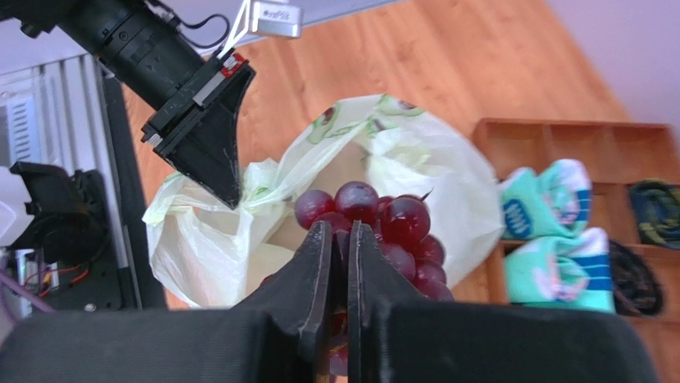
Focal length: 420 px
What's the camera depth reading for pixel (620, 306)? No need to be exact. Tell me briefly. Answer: Around 465mm.
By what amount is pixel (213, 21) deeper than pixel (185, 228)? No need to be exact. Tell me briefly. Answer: 340mm more distance.
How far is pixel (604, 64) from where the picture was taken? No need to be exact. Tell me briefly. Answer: 650mm, roughly.
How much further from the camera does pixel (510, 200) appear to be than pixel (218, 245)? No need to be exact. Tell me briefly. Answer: Around 159mm deeper.
